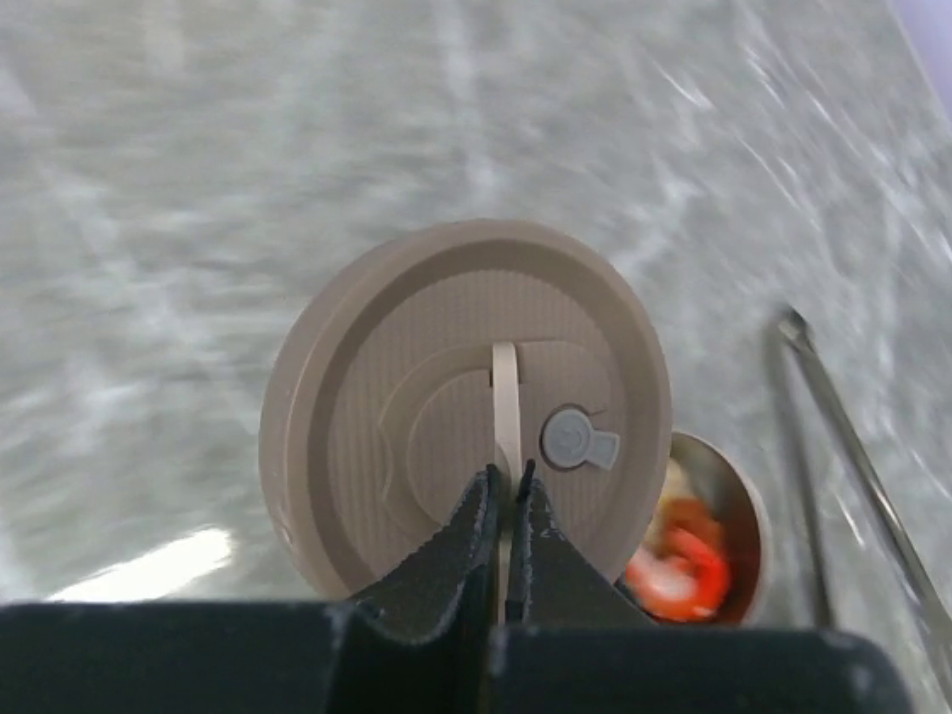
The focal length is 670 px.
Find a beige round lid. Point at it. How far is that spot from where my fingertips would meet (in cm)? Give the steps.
Where the fingertips would meet: at (515, 491), depth: about 14.9 cm
Beige round lid: at (379, 403), depth: about 16.4 cm
Forward = object depth - fingertip depth = 16.4 - 14.9 = 1.5 cm
Right of the fingertips: about -3.4 cm
Down from the fingertips: about -2.0 cm
Distance = sqrt(forward^2 + right^2 + down^2) = sqrt(1.5^2 + (-3.4)^2 + (-2.0)^2) = 4.2 cm
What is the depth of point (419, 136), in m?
0.355
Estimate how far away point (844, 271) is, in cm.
43.4
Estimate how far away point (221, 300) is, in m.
0.310
